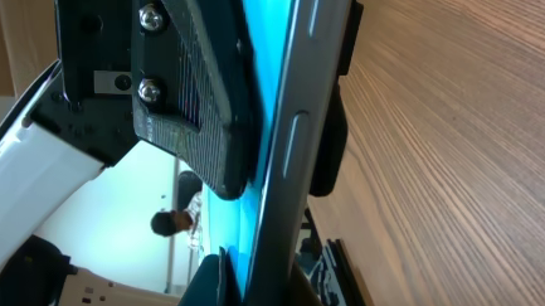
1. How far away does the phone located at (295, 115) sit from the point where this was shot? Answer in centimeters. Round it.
I'd say 6cm.
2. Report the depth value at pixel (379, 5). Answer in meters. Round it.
Looks like 0.51m.
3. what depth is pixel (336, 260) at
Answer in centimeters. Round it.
Its depth is about 58cm.
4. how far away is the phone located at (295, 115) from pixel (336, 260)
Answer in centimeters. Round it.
That's roughly 54cm.
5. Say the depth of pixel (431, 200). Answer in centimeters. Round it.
I'd estimate 40cm.
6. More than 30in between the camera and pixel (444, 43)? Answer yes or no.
no
